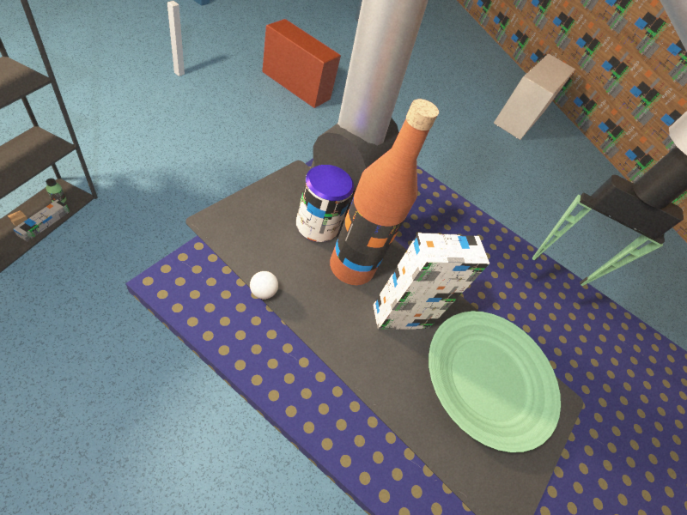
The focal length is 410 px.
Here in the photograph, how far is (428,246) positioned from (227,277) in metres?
0.300

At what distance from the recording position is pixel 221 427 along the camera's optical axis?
1.261m

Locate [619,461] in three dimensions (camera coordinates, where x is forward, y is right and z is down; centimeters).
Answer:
(58.2, 39.5, 29.2)

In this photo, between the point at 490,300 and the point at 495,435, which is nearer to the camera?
the point at 495,435

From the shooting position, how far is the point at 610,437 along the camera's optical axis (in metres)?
0.601

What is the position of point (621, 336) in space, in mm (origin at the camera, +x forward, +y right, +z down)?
(719, 491, 140)

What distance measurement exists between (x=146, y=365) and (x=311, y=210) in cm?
100.1

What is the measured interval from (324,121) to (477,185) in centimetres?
91.9

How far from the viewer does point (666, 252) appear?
7.600 feet

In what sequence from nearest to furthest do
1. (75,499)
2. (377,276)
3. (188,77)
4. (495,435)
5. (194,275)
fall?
(495,435) → (194,275) → (377,276) → (75,499) → (188,77)

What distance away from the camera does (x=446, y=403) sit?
548 mm

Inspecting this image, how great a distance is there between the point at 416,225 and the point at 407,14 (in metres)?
0.358

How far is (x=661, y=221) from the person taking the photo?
0.485m

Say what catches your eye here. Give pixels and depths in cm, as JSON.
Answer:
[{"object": "box", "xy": [428, 280], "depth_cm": 50.0}, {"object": "plate", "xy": [495, 381], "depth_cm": 60.1}, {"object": "ball", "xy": [264, 285], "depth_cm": 56.4}, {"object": "can", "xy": [324, 202], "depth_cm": 59.5}]

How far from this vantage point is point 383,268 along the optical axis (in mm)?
677

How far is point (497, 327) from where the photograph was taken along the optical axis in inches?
25.39

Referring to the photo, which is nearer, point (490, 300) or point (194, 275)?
point (194, 275)

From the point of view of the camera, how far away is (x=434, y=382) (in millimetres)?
559
